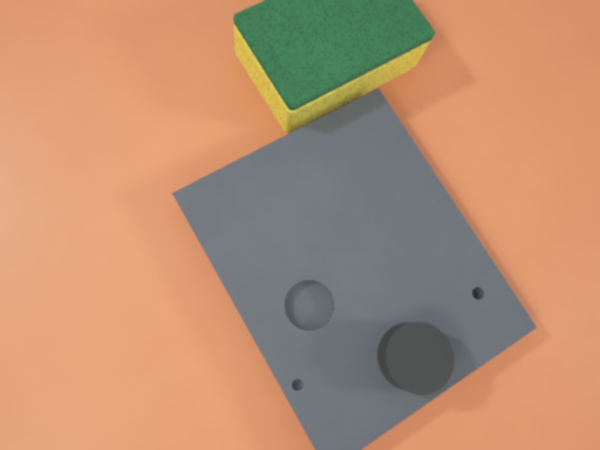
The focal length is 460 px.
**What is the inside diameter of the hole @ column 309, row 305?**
1 inch

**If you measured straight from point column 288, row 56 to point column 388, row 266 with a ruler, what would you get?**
5 inches

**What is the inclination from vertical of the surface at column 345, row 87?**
1 degree

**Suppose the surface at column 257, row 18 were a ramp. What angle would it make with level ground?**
0 degrees

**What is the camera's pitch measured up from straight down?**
14 degrees

